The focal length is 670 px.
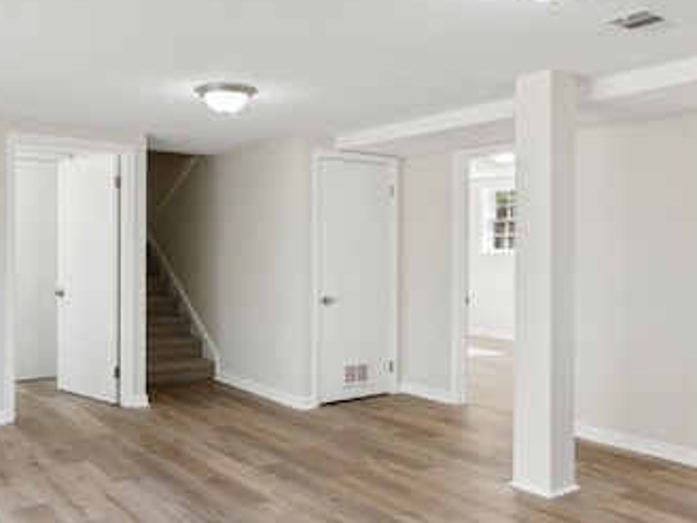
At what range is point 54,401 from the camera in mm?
5354

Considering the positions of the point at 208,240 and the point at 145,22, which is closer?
the point at 145,22

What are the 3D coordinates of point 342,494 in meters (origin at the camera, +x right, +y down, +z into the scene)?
(-0.04, 1.22, 3.49)

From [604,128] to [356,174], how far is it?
6.35 ft

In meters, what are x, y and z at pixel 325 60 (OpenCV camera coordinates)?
(-0.13, -1.02, 3.39)

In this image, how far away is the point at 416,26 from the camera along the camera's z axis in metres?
2.93

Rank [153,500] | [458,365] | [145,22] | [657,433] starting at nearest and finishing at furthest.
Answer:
[145,22]
[153,500]
[657,433]
[458,365]

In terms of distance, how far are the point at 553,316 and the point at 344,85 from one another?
173cm

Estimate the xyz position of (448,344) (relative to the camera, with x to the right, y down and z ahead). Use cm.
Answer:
(81, 69, 569)

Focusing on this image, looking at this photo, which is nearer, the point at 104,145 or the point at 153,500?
the point at 153,500

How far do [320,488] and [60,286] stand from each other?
3436mm

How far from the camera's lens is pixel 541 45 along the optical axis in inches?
127

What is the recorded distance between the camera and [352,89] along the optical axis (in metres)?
4.02

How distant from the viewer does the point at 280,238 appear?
5663mm

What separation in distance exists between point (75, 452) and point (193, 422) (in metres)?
1.02

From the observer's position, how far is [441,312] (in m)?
5.72

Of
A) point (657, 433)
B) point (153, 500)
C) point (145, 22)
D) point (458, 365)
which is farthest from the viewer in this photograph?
point (458, 365)

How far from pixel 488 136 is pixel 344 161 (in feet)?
4.04

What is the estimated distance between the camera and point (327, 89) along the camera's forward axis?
13.1 feet

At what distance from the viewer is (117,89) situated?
387 centimetres

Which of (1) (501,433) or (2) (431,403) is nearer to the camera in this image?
(1) (501,433)

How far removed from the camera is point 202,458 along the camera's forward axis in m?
4.01

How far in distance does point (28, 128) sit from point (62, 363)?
2202 millimetres
